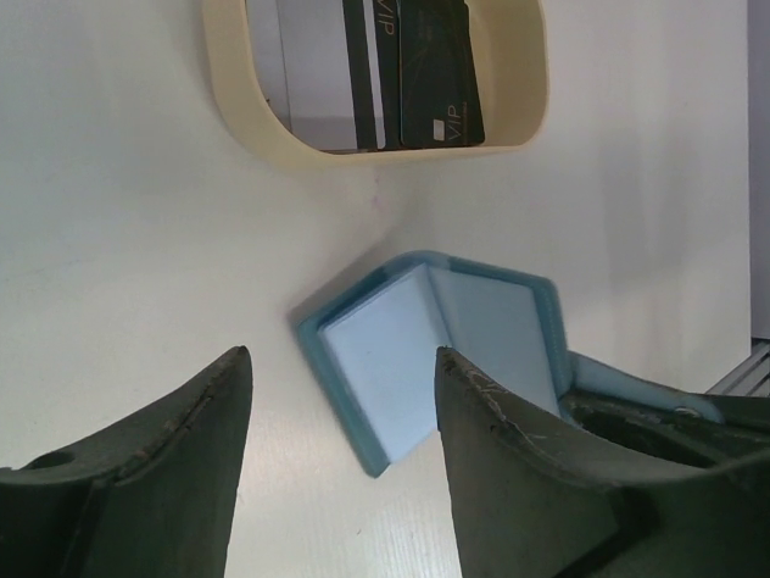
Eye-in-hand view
Cropping away the half of the image with the part of the tan tray @ (x=507, y=24), which half would be kept, left or right?
[A] right
[B] left
Answer: B
Should a centred tool travel towards or away from the left side of the frame to grab the tan tray @ (x=507, y=24)?
[A] away from
[B] towards
Answer: A
